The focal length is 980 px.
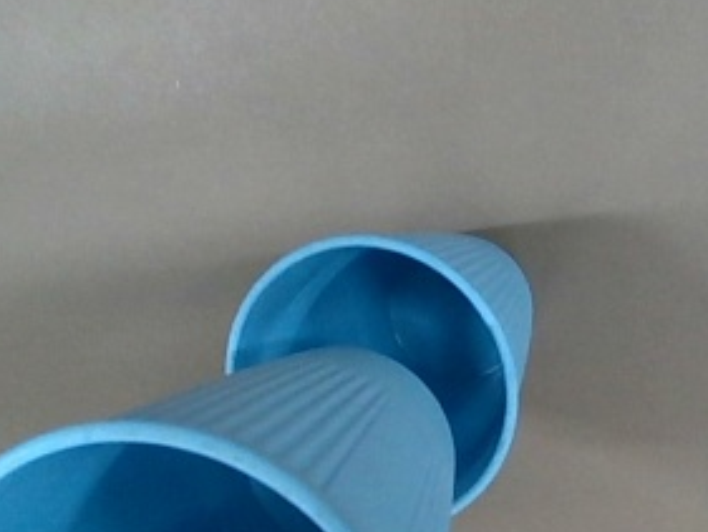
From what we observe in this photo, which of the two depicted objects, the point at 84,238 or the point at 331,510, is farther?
the point at 84,238

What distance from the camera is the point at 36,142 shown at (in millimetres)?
414

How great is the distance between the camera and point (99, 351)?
42.1 cm

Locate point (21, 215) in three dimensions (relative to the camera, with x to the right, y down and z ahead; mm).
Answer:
(-135, -21, 422)

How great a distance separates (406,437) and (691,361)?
176 mm

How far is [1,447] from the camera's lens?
0.449 meters

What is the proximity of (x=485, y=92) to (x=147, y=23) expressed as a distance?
0.135 meters

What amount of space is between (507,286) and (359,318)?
58mm

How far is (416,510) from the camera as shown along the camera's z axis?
0.578ft

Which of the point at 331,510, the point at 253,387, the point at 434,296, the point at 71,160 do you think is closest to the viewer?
the point at 331,510

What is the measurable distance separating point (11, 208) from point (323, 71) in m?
0.150

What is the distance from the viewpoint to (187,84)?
38.6 cm

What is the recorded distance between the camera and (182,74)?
38.6 centimetres

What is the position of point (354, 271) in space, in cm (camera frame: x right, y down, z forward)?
(0.1, 0.2, 33.8)

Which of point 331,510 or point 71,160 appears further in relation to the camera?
point 71,160

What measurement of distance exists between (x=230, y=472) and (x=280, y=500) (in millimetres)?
15

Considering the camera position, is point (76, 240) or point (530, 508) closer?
point (530, 508)

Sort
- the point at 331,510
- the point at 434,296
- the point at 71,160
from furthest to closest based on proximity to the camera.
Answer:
the point at 71,160, the point at 434,296, the point at 331,510

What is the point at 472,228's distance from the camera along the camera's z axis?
35.6 cm

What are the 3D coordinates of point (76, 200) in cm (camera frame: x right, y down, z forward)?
(-11.0, -2.6, 41.2)

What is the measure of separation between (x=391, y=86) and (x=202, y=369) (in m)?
0.139

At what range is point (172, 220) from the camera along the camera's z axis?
1.307 ft

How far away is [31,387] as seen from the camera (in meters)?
0.437
